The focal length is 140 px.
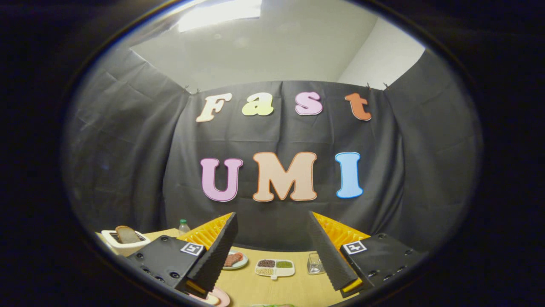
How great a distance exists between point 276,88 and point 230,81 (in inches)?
58.97

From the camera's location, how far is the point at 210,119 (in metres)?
0.938

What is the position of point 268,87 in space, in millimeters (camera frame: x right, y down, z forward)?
(-56, -646, 969)

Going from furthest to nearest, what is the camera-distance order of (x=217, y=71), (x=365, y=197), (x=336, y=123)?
(x=217, y=71) → (x=336, y=123) → (x=365, y=197)

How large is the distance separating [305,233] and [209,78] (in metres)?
2.614

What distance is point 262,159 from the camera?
78.1 centimetres

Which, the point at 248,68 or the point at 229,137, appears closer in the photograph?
the point at 229,137

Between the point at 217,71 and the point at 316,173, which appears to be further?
the point at 217,71

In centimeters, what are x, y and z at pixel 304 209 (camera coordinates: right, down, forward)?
(15.0, 31.1, 68.7)

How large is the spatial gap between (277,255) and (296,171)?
0.540 m

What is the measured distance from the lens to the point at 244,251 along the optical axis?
1.911 ft

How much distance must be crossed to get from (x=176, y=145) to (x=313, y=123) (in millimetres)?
1046

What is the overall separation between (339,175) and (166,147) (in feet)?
4.124

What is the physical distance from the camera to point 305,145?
779mm

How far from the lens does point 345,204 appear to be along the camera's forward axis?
66.5cm

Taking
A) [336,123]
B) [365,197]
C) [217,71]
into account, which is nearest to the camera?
[365,197]

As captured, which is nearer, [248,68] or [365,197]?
[365,197]

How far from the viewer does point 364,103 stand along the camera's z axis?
0.836 meters

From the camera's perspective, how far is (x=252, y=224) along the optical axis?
27.56 inches

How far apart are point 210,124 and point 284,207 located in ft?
2.691

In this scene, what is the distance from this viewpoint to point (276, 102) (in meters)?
0.898

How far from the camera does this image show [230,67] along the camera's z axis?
1.616 metres

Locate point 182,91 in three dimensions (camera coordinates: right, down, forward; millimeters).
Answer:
(-973, -795, 1031)
